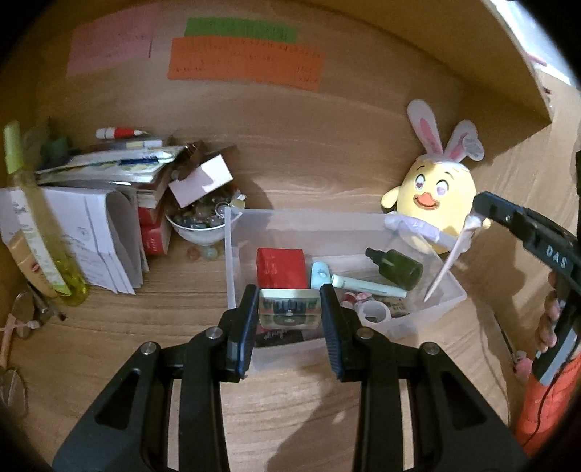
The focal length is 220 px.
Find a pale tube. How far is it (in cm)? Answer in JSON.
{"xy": [366, 287], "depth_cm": 26.6}
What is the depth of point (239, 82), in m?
0.24
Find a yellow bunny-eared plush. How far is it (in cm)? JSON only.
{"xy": [436, 203], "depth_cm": 30.5}
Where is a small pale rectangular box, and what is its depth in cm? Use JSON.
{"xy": [289, 308], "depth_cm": 12.2}
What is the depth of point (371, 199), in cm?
43.1
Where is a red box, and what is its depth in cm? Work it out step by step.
Position in the image: (279, 266)
Opposite edges: (256, 268), (305, 268)
Size in pixels = 305 - 256 = 49 px
Real size ~ 5.8 cm
Depth = focal length * real size / size in pixels = 220 * 5.8 / 49 = 26.0 cm
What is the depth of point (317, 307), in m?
0.12
